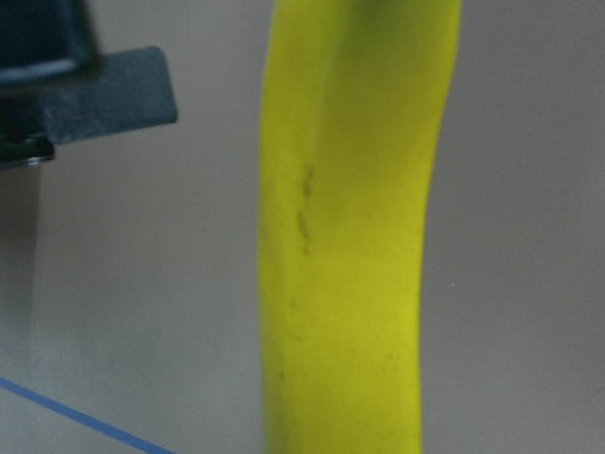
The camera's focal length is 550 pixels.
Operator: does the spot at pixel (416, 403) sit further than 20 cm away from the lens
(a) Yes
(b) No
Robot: b
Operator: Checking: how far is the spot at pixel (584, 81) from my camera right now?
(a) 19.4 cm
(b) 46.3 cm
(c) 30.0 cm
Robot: c
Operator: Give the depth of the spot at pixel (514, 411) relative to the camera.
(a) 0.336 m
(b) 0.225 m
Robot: a
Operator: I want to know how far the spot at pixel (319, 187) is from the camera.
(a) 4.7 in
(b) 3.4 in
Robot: a
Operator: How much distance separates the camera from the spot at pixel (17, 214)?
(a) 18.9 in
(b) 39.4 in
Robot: a
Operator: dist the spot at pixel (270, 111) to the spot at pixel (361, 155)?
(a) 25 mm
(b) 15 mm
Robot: a
